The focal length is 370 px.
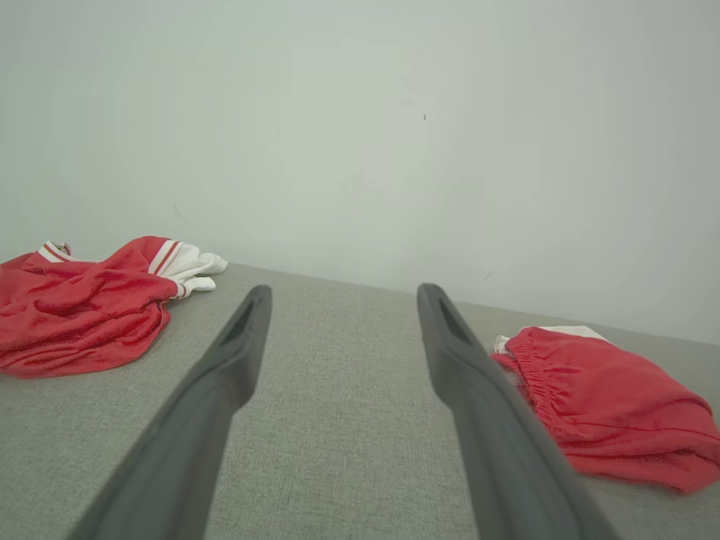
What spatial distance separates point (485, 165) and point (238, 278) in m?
0.445

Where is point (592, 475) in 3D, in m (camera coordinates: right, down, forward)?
(0.171, 0.152, 0.263)

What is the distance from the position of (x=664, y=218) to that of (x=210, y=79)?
816 mm

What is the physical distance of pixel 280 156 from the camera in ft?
2.051

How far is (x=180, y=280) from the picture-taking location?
40.7 cm

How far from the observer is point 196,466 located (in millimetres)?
60

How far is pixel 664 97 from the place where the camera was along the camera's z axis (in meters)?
0.599

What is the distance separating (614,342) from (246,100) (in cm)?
65.3

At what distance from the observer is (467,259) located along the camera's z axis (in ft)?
2.246

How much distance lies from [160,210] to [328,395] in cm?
54.2

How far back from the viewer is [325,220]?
2.164 ft

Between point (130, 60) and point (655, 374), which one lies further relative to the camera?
point (130, 60)

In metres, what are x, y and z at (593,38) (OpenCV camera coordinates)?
(0.358, -0.355, 0.571)

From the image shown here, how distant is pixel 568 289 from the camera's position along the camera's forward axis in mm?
704

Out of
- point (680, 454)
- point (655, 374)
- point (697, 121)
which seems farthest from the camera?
point (697, 121)

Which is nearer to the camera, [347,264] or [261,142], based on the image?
[261,142]

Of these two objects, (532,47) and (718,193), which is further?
(718,193)

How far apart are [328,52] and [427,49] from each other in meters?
0.154

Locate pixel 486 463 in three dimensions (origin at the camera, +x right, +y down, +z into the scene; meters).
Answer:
(0.023, 0.035, 0.064)

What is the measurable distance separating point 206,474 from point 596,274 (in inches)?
30.94

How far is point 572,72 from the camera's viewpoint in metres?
0.587

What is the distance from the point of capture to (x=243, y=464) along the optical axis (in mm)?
225

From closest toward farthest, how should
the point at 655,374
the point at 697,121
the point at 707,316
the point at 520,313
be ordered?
the point at 655,374 → the point at 520,313 → the point at 697,121 → the point at 707,316
